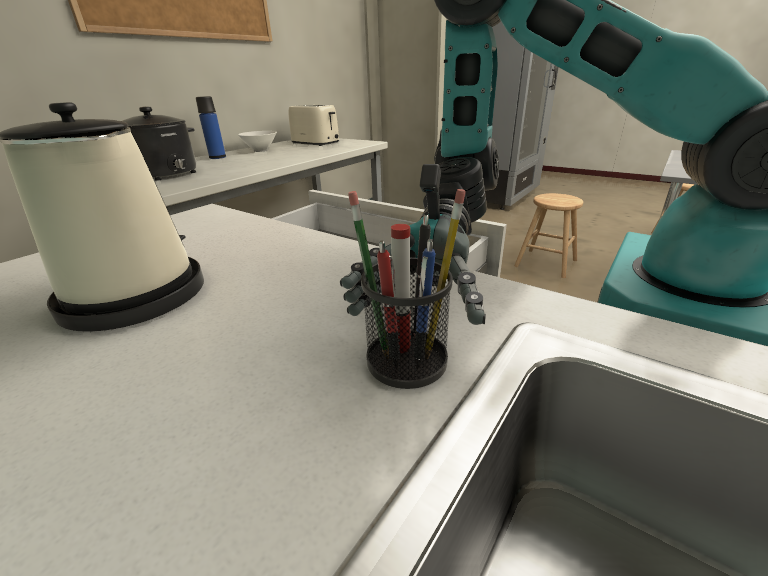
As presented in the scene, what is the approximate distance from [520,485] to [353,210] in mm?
369

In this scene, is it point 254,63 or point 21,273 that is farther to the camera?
point 254,63

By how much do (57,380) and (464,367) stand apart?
1.338ft

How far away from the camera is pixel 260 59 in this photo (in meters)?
2.03

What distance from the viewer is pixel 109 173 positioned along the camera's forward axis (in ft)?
1.36

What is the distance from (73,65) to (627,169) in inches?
201.87

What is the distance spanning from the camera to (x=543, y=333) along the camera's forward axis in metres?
0.42

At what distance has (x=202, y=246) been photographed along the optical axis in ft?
2.24

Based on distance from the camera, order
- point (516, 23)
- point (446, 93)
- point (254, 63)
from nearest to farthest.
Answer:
point (516, 23) → point (446, 93) → point (254, 63)

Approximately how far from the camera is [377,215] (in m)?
1.00

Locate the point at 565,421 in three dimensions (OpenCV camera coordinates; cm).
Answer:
(19.7, 14.5, 41.2)

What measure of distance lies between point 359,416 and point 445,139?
0.40 meters

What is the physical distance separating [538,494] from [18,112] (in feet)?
6.37

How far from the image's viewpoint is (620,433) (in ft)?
1.26

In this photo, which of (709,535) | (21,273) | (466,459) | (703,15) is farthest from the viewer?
(703,15)

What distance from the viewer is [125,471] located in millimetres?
288

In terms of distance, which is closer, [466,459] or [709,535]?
[466,459]

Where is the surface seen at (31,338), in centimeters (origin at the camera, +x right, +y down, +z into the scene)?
(-41.5, 5.9, 44.7)

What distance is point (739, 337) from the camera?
1.418 ft

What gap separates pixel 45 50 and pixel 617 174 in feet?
17.03

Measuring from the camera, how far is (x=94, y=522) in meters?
0.26

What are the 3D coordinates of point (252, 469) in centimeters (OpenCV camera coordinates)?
(-9.9, 13.7, 28.6)
